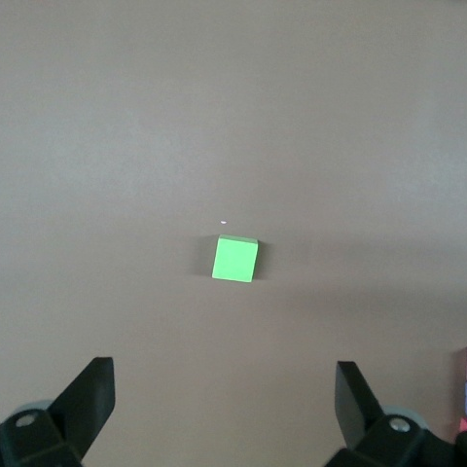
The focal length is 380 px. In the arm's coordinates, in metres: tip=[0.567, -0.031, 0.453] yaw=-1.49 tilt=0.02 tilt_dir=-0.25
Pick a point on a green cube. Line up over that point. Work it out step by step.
Green cube: pixel (236, 252)
Going straight down, the gripper lands at: (241, 261)
Offset right in the image ≈ -0.006 m
Offset up in the image ≈ 0.014 m
Image right, in the arm's axes = (cos(yaw), sin(yaw)) = (cos(-1.49), sin(-1.49)) = (0.081, -0.997)
Image up, in the arm's axes = (-sin(yaw), cos(yaw)) = (0.997, 0.081)
Move = offset right × image right + offset up × image up = -0.006 × (0.081, -0.997) + 0.014 × (0.997, 0.081) = (0.013, 0.007) m
Target = tip + move = (0.567, -0.031) + (0.013, 0.007) = (0.580, -0.024) m
Distance to move = √(0.013² + 0.007²) = 0.015 m
Already lined up (within 0.02 m)? 0.015 < 0.02, so yes
